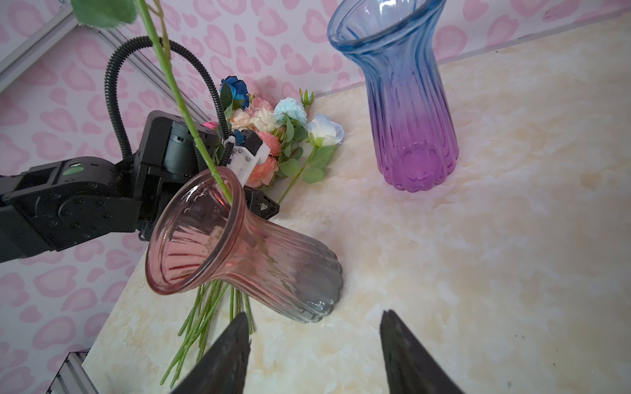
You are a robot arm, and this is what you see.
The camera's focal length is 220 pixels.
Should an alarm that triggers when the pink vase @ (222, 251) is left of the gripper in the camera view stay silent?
no
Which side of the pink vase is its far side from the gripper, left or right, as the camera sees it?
left
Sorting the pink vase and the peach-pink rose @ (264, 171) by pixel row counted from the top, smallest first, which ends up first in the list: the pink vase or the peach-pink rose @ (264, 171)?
the peach-pink rose
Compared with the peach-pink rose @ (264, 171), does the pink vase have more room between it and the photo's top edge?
yes
